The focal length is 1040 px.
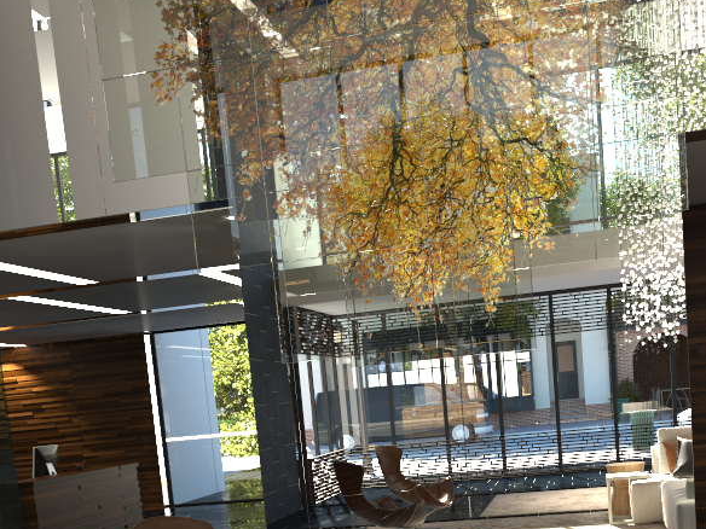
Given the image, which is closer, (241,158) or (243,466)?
(241,158)

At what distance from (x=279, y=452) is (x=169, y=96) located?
2294 millimetres

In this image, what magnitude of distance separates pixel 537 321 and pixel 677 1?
1.91 metres

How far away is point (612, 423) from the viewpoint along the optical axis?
6.53 metres

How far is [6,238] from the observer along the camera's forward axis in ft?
25.7

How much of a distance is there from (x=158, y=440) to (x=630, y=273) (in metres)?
11.4

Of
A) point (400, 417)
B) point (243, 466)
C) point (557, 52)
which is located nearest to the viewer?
point (557, 52)

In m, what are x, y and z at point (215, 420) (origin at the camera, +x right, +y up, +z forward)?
(-2.19, -2.44, 16.63)

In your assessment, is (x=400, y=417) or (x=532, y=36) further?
(x=400, y=417)

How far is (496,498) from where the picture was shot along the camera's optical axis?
6.63 m

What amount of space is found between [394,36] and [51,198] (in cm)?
277

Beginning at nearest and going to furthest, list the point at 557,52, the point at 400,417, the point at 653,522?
the point at 557,52 < the point at 653,522 < the point at 400,417

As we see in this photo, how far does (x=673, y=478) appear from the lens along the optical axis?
21.0ft

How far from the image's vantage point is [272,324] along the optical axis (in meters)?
7.08

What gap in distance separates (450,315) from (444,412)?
3.56 feet

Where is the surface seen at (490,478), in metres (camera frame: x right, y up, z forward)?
(0.89, -1.35, 6.65)

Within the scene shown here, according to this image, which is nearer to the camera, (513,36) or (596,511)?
(513,36)

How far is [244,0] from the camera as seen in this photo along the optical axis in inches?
249

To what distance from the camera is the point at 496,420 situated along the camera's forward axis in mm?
6686

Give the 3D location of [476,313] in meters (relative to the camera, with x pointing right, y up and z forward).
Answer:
(0.68, -0.27, 5.87)

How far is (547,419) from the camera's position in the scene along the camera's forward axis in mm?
6618

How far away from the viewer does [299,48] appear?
6240 millimetres

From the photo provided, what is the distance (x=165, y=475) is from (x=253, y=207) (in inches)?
443
